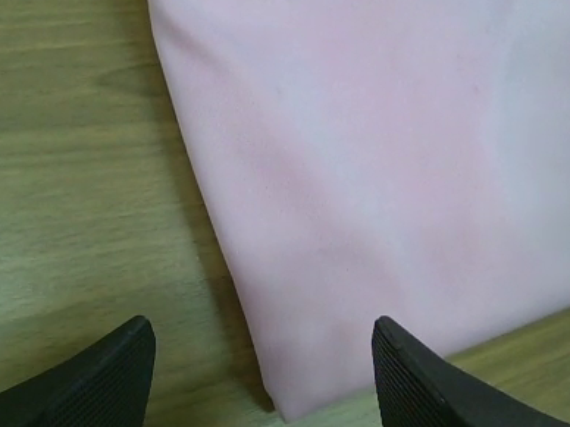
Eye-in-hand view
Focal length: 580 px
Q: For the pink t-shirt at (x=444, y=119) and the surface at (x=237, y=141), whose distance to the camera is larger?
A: Farther: the pink t-shirt at (x=444, y=119)
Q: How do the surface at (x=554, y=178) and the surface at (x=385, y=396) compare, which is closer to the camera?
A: The nearer one is the surface at (x=385, y=396).
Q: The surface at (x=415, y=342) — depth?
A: That's 4.7 inches.
